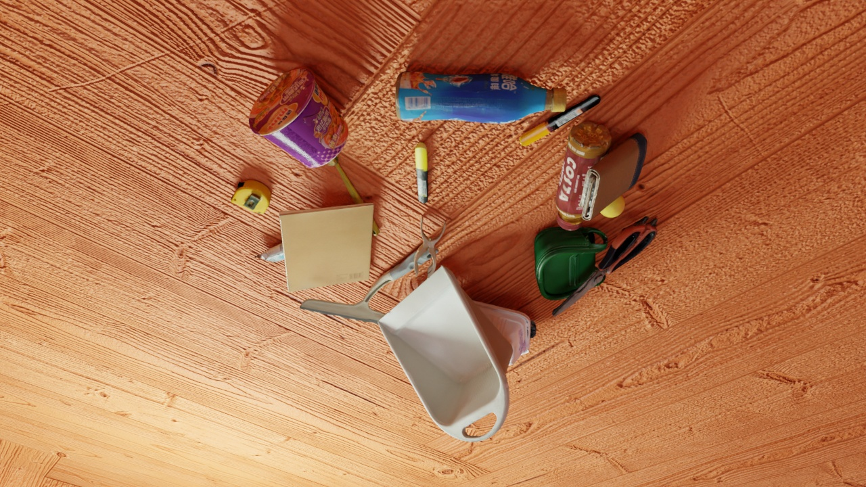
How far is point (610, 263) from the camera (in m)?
0.988
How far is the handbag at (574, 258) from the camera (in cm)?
103.1
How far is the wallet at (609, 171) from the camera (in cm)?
86.0
